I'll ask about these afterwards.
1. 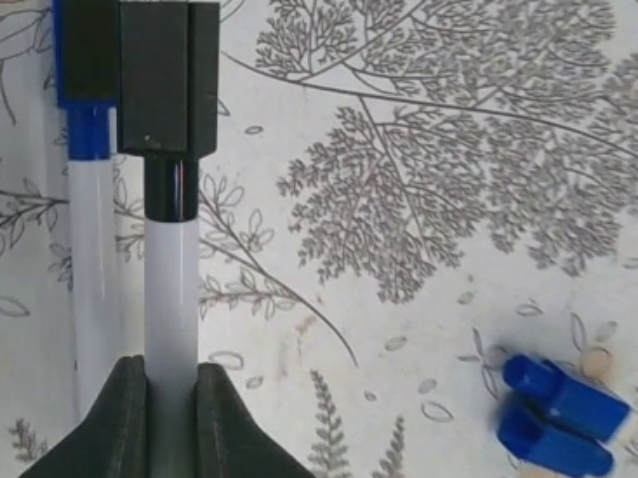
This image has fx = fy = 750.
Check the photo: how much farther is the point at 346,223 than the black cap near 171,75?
roughly 7.2 cm
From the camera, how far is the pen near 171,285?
roughly 12.0 cm
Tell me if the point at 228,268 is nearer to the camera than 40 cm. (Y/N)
Y
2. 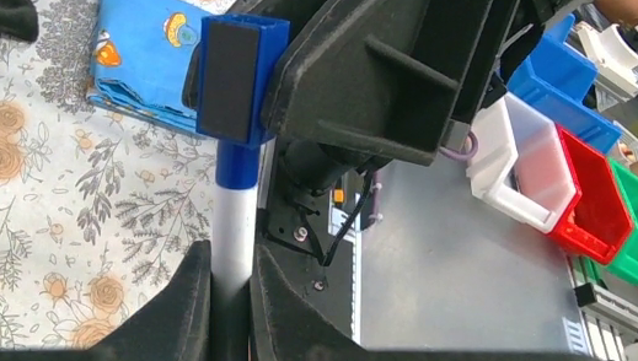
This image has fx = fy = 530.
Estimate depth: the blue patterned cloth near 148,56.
roughly 51.3 cm
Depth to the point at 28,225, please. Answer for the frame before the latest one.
roughly 15.2 cm
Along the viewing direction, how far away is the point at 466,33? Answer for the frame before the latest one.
roughly 18.5 cm
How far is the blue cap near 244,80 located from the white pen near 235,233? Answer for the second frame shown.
roughly 3.3 cm
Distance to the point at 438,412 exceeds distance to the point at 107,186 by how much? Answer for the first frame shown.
roughly 4.9 cm
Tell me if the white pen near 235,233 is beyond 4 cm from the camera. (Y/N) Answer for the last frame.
Y
